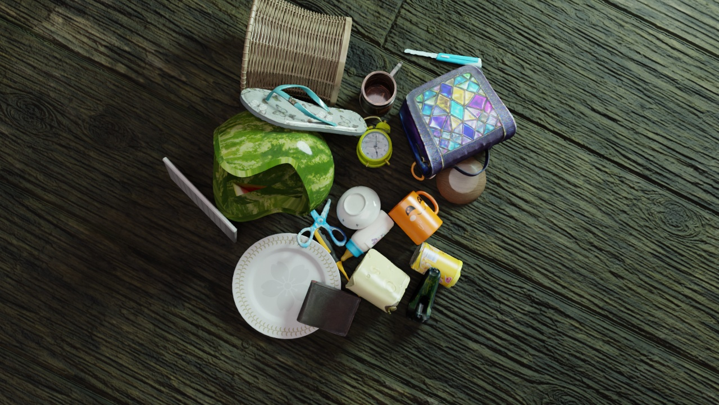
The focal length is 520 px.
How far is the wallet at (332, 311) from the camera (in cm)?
115.2
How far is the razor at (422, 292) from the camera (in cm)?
113.6
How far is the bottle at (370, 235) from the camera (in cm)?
116.3
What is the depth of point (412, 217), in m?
1.123
